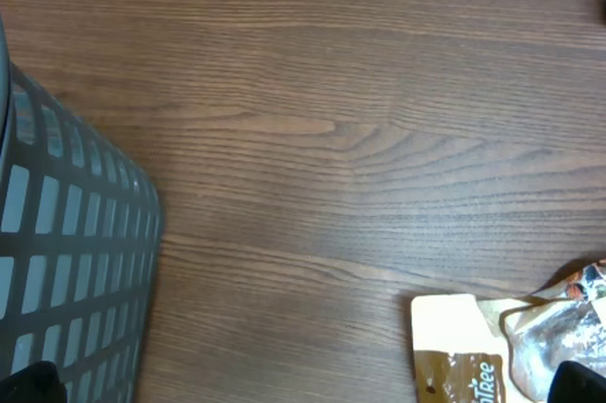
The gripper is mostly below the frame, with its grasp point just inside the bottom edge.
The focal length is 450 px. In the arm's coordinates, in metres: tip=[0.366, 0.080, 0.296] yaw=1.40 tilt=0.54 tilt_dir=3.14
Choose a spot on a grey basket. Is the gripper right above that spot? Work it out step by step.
Grey basket: pixel (3, 219)
Spot straight below the gripper: (314, 296)
Error right in the picture: about -0.109 m
Error up in the picture: about 0.043 m
Picture right, in the arm's axes = (cos(yaw), sin(yaw)) = (cos(1.40), sin(1.40)) = (0.170, 0.985)
Picture up, in the arm's axes = (-sin(yaw), cos(yaw)) = (-0.985, 0.170)
Move = error right * picture right + error up * picture up = -0.109 * (0.170, 0.985) + 0.043 * (-0.985, 0.170) = (-0.061, -0.100) m
Target = tip + move = (0.366, 0.080) + (-0.061, -0.100) = (0.305, -0.020) m
Distance to move = sqrt((-0.061)^2 + (-0.100)^2) = 0.117 m
Lined up (within 0.02 m)? 0.117 >= 0.02, so no
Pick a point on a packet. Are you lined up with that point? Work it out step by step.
Packet: pixel (605, 321)
Spot straight below the gripper: (314, 296)
Error right in the picture: about 0.222 m
Error up in the picture: about -0.012 m
Picture right, in the arm's axes = (cos(yaw), sin(yaw)) = (cos(1.40), sin(1.40)) = (0.170, 0.985)
Picture up, in the arm's axes = (-sin(yaw), cos(yaw)) = (-0.985, 0.170)
Move = error right * picture right + error up * picture up = 0.222 * (0.170, 0.985) + (-0.012) * (-0.985, 0.170) = (0.050, 0.217) m
Target = tip + move = (0.366, 0.080) + (0.050, 0.217) = (0.416, 0.297) m
Distance to move = sqrt(0.050^2 + 0.217^2) = 0.223 m
Lined up (within 0.02 m)? 0.223 >= 0.02, so no
